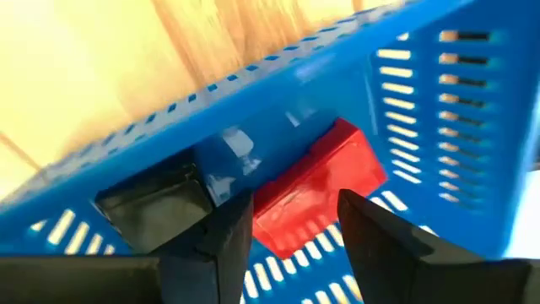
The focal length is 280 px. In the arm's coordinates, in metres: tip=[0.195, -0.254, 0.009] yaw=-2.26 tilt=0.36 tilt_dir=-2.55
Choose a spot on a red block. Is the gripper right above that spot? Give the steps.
Red block: at (316, 196)
Spot straight below the gripper: (291, 192)
Offset right in the image ≈ 0.012 m
Offset up in the image ≈ -0.004 m
Image right, in the arm's axes = (cos(yaw), sin(yaw)) = (cos(-2.26), sin(-2.26)) = (-0.636, -0.772)
Image up, in the arm's axes = (-sin(yaw), cos(yaw)) = (0.772, -0.636)
Move = offset right * image right + offset up * image up = 0.012 * (-0.636, -0.772) + (-0.004) * (0.772, -0.636) = (-0.011, -0.007) m
New position = tip + move = (0.195, -0.254) + (-0.011, -0.007) = (0.184, -0.261) m
Length of the move = sqrt((-0.011)^2 + (-0.007)^2) = 0.013 m
Lined up (within 0.02 m)? 0.013 < 0.02, so yes
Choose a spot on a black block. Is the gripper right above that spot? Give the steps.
Black block: at (156, 203)
Spot straight below the gripper: (291, 192)
Offset right in the image ≈ -0.051 m
Offset up in the image ≈ 0.010 m (measured parallel to the ground, though from here the point appears below the landing spot)
Image right, in the arm's axes = (cos(yaw), sin(yaw)) = (cos(-2.26), sin(-2.26)) = (-0.636, -0.772)
Image up, in the arm's axes = (-sin(yaw), cos(yaw)) = (0.772, -0.636)
Move = offset right * image right + offset up * image up = -0.051 * (-0.636, -0.772) + 0.010 * (0.772, -0.636) = (0.040, 0.033) m
New position = tip + move = (0.195, -0.254) + (0.040, 0.033) = (0.235, -0.221) m
Length of the move = sqrt(0.040^2 + 0.033^2) = 0.052 m
Lined up (within 0.02 m)? 0.052 >= 0.02, so no
